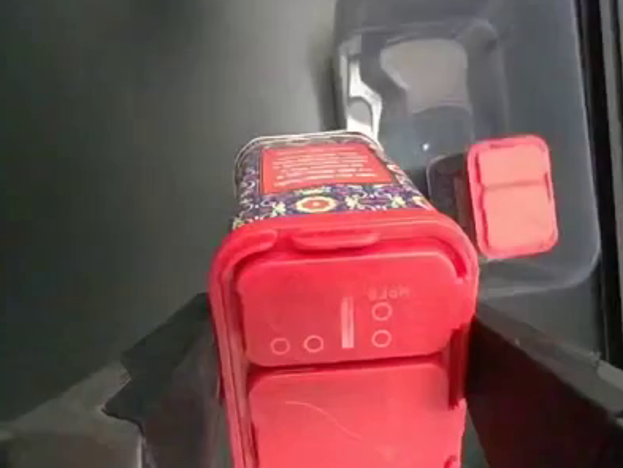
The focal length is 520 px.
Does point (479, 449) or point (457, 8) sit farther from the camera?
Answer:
Point (479, 449).
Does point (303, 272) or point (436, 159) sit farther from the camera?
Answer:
Point (436, 159).
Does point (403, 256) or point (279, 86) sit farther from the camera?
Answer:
Point (279, 86).
